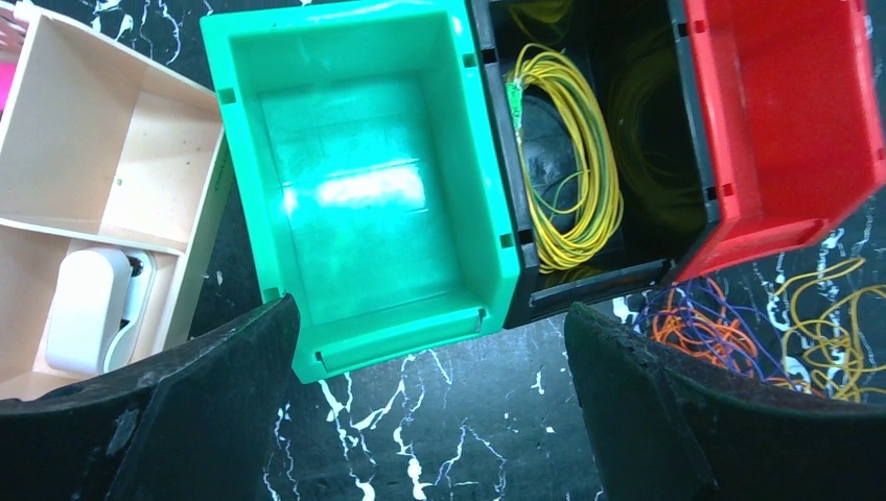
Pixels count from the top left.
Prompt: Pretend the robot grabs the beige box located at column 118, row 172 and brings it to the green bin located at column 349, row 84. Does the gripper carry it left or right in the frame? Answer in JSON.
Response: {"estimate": "right"}

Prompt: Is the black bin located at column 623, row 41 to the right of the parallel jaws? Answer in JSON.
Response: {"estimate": true}

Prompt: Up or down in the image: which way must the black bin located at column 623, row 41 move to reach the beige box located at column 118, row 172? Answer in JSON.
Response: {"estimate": "down"}

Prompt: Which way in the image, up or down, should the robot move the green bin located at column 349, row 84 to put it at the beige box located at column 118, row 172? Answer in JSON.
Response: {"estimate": "down"}

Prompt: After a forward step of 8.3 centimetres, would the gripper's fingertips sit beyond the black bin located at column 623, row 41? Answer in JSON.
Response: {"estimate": false}

